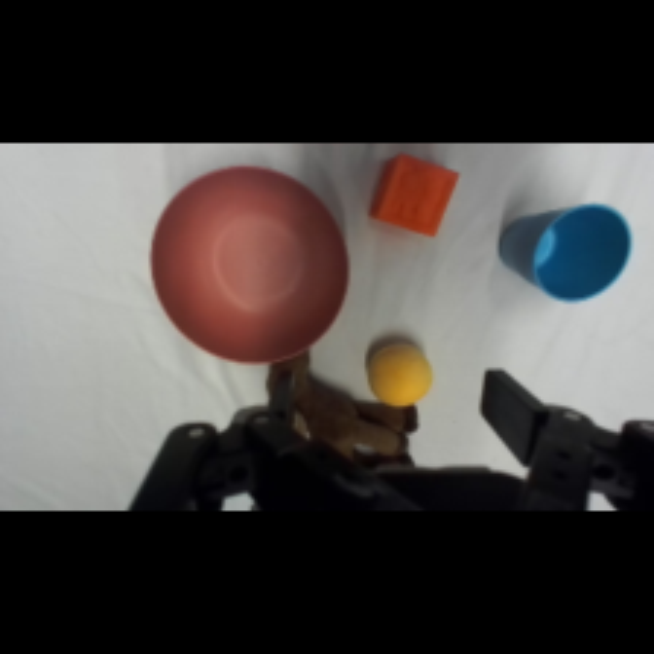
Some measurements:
Input: How far from the upright blue cup near (567, 252) is the pink bowl near (249, 264)?
Output: 318 mm.
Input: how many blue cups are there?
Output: just one
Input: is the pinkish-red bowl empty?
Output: yes, it's empty
Input: Where along the depth axis is the pink bowl near (249, 264), counting from the camera?
Output: 372 mm.
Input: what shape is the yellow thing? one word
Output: round
Input: What's the spatial distance between pixel (597, 278) and pixel (308, 354)?
Output: 275 mm.
